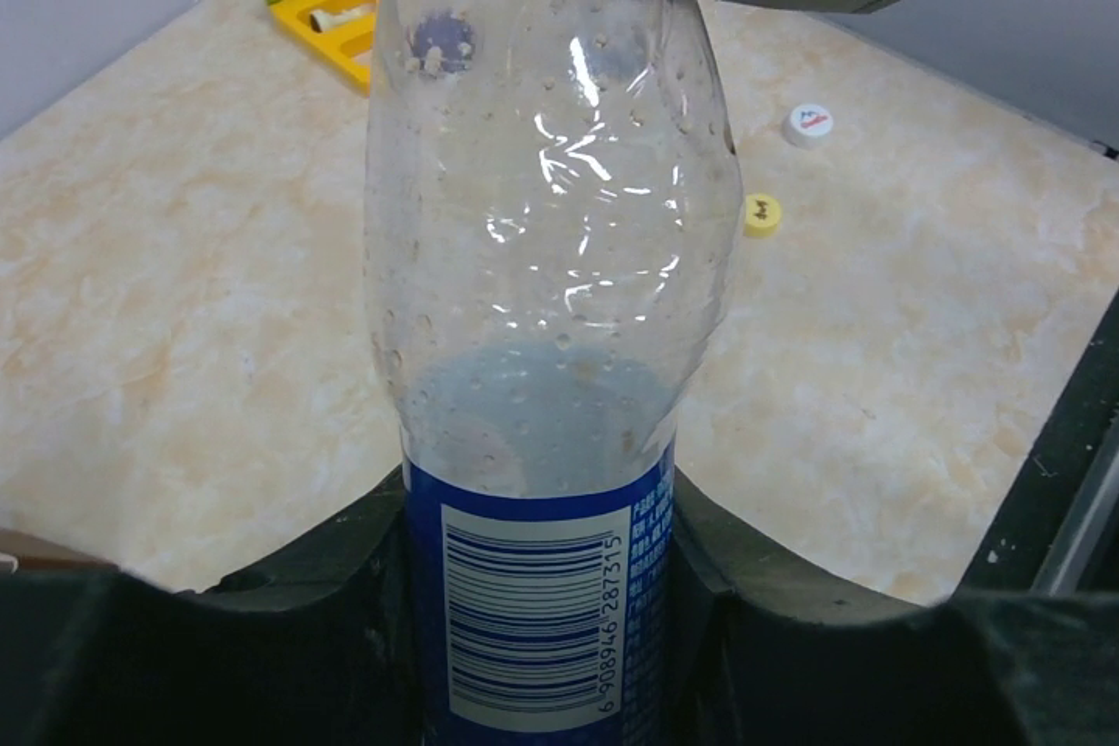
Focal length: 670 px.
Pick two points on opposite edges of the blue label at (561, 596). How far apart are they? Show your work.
Real size ≈ 3.6 cm
Edges: (414, 596), (662, 596)
Size in the image = 662 - 414 = 248 px
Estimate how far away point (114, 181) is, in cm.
48.8
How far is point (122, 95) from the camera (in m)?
0.523
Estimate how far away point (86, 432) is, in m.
0.408
